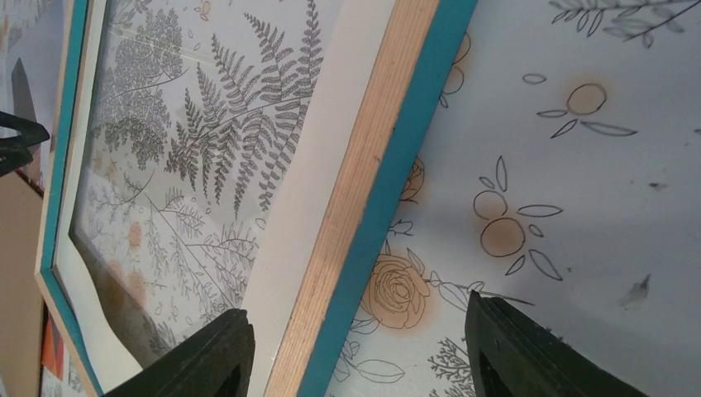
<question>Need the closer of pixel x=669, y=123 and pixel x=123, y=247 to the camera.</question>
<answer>pixel x=669, y=123</answer>
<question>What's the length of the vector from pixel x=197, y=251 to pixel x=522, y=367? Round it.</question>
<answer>7 inches</answer>
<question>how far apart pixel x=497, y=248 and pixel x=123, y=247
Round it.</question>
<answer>11 inches</answer>
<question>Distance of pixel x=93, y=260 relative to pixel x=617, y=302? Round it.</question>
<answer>14 inches</answer>
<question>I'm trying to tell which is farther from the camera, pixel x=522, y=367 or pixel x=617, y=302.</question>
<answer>pixel x=617, y=302</answer>
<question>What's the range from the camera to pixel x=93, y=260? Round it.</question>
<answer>12 inches</answer>
